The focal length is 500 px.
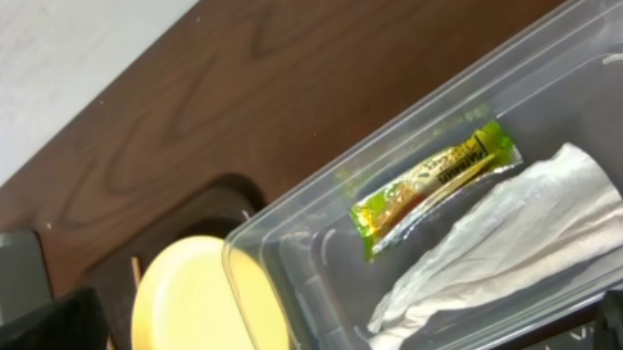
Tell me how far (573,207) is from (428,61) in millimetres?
156

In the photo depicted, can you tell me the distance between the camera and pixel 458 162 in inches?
13.61

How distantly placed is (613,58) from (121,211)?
494 millimetres

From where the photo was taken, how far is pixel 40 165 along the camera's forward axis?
649 millimetres

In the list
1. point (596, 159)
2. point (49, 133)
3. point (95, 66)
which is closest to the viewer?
point (596, 159)

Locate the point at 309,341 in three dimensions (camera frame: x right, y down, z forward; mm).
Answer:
(-1, 137, 416)

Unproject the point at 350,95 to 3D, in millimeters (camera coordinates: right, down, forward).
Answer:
(34, -68, 422)

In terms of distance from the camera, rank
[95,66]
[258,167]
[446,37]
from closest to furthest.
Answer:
[446,37], [258,167], [95,66]

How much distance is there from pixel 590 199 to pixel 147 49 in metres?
0.466

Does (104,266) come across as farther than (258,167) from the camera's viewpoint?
Yes

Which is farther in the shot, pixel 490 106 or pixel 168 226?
pixel 168 226

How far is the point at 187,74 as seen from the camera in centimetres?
52.3

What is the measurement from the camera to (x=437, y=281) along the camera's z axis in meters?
0.341

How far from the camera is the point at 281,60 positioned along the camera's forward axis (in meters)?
0.460

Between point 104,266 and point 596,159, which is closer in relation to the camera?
point 596,159

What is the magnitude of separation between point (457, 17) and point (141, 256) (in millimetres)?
394

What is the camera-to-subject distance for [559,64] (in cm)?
31.4

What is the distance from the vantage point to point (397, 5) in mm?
402

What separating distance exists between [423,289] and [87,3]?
39.4 centimetres

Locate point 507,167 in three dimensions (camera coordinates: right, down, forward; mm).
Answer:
(133, -5, 326)

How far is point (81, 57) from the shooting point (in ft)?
1.745

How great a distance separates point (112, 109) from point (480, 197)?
1.416 ft

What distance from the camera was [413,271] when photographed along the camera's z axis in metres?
0.339
